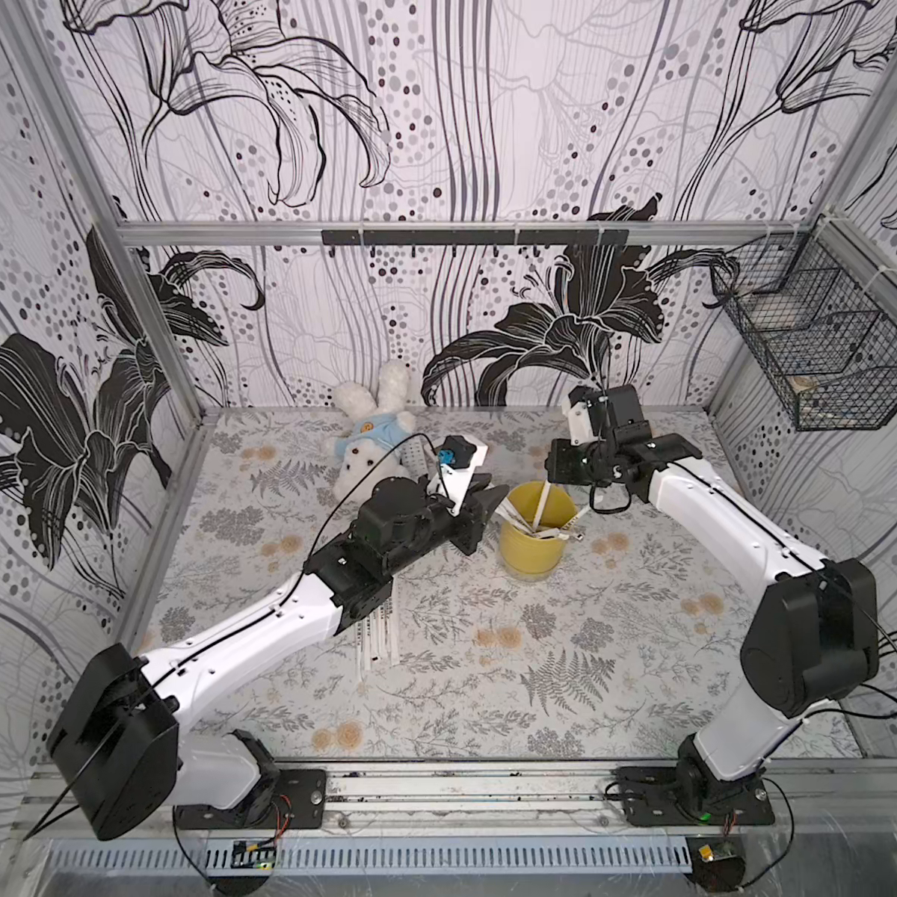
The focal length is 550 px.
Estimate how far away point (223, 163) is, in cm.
86.5
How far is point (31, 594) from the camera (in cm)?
77.6
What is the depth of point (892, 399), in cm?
75.4
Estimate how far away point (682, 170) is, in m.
0.884
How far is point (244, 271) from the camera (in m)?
1.010
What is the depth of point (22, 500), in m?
0.750
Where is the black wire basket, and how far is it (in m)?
(827, 330), 0.910 m
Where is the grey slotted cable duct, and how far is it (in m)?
(629, 858), 0.712 m
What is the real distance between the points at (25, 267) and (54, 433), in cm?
23.2
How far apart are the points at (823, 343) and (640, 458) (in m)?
0.537
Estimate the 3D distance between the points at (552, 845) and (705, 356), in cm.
96.5
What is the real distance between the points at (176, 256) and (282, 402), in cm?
38.2
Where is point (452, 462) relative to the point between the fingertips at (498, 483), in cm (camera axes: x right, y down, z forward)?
-6.8, -2.9, -11.8
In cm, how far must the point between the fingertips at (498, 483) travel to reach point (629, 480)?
16.8
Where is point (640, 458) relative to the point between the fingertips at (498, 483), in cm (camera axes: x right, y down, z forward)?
14.9, -3.3, -10.6
